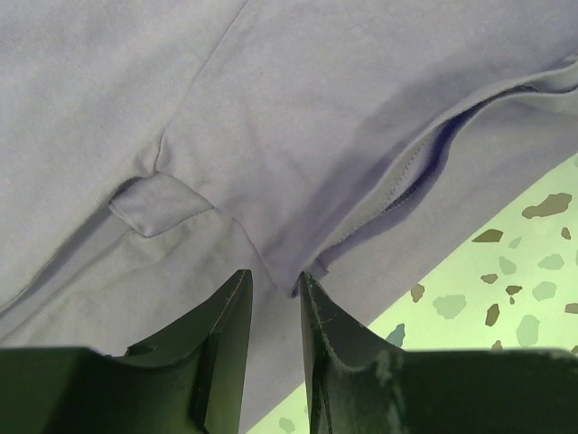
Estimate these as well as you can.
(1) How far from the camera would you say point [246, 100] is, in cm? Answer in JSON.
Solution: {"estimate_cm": 16.3}
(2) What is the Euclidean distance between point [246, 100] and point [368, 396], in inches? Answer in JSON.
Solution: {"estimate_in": 5.8}
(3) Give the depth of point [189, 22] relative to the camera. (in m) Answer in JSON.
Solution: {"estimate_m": 0.153}
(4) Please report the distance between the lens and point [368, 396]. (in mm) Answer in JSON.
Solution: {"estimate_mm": 40}
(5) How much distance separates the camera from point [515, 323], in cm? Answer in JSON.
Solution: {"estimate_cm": 20.7}
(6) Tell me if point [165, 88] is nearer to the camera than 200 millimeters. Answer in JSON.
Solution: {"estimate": true}
